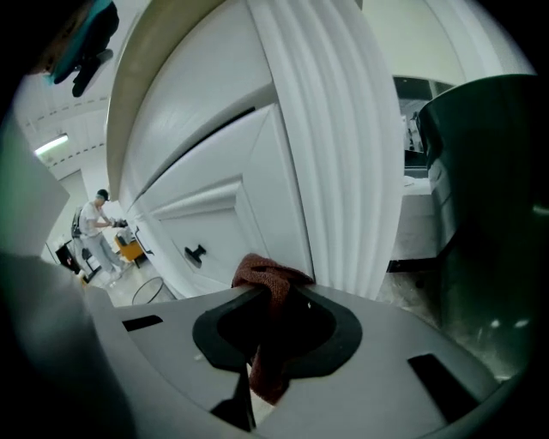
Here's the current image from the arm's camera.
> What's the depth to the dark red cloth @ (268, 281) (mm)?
94 mm
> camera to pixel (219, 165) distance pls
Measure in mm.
71 mm
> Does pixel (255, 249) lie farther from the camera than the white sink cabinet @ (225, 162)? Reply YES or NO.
YES
